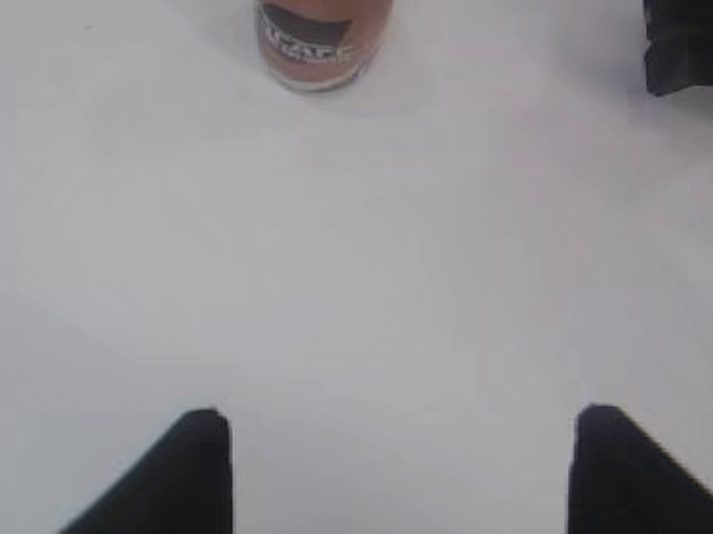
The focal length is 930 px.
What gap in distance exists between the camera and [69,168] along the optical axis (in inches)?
16.77

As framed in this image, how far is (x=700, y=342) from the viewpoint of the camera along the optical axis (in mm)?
442

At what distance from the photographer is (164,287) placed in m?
0.424

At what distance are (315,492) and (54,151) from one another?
0.192m

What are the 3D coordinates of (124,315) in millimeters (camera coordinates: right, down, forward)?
(-103, 21, 421)

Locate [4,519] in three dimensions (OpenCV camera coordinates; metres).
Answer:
(-0.148, 0.106, 0.408)

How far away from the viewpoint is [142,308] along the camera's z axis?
0.422 metres

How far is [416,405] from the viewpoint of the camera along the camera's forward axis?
427 millimetres

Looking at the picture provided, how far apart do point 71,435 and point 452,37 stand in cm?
25.2

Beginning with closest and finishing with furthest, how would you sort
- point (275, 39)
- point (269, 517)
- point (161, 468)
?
point (161, 468) < point (275, 39) < point (269, 517)

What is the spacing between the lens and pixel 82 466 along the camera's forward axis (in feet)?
1.354

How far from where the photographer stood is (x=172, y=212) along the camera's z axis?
42.7 cm

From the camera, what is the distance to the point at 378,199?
17.17 inches

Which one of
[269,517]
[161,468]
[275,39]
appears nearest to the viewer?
[161,468]

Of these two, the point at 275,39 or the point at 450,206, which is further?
the point at 450,206

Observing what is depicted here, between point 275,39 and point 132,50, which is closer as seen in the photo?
point 275,39

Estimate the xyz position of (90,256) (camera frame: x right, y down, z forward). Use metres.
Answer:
(-0.118, -0.005, 0.422)

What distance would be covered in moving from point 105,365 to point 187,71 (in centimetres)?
13.8

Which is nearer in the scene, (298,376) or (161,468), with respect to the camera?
(161,468)

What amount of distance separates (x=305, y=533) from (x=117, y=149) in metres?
0.191

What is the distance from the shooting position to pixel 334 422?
0.423m

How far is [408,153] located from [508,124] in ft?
0.166

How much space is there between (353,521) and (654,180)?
214 mm
